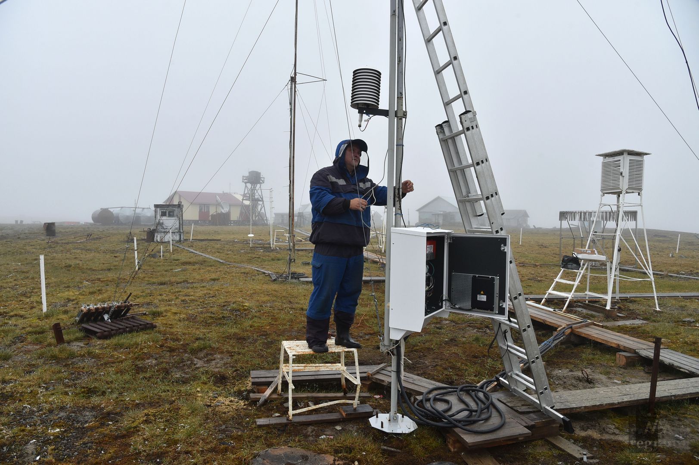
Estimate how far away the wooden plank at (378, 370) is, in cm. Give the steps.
Edges: (366, 376), (387, 363)
True span ≈ 29.8 cm
Span in pixels = √((387 - 366)² + (376 - 363)²) = 25 px
Focal length ≈ 430 px
Distance from the camera = focal length × true span / span in pixels = 430 × 29.8 / 25 = 512.6 cm
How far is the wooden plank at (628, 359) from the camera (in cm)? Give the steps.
Edges: (615, 359), (642, 359)
True span ≈ 38.8 cm
Span in pixels = 642 - 615 = 27 px
Distance from the camera = focal length × true span / span in pixels = 430 × 38.8 / 27 = 617.9 cm
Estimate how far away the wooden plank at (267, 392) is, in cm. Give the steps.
Edges: (279, 377), (257, 406)
True span ≈ 40.3 cm
Span in pixels = √((279 - 257)² + (406 - 377)²) = 36 px
Distance from the camera = focal length × true span / span in pixels = 430 × 40.3 / 36 = 481.4 cm
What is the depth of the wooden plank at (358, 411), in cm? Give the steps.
Edges: (340, 412), (373, 409)
True span ≈ 34.2 cm
Span in pixels = √((373 - 340)² + (412 - 409)²) = 33 px
Distance from the camera = focal length × true span / span in pixels = 430 × 34.2 / 33 = 445.6 cm
